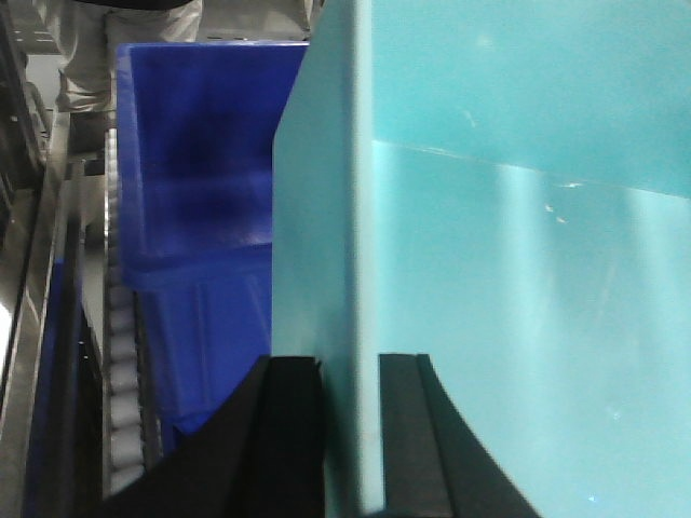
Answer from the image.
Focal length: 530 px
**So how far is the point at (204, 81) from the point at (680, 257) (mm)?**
About 590 mm.

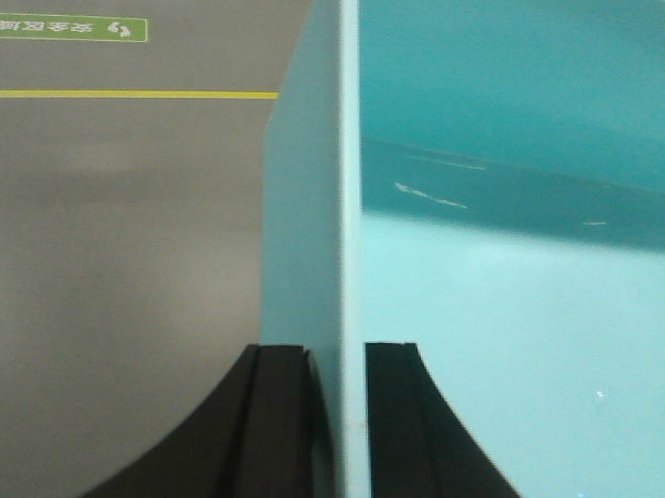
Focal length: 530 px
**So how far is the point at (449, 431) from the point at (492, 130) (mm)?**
About 170 mm.

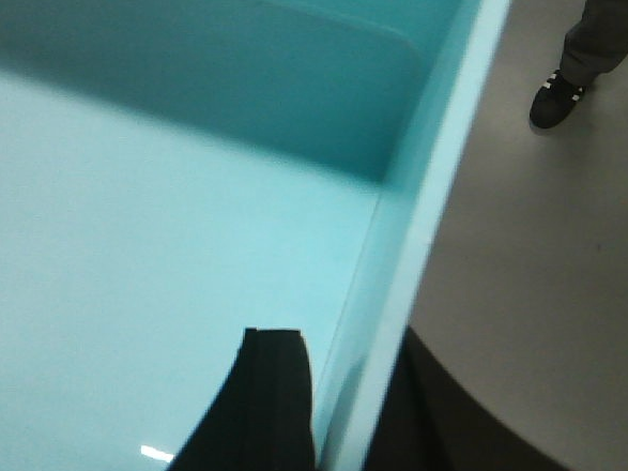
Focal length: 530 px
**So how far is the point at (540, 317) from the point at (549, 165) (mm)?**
About 362 mm.

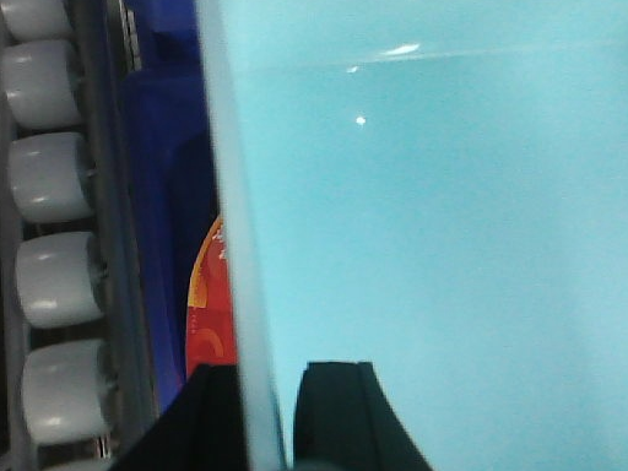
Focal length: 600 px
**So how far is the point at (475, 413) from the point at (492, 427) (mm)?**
About 7 mm.

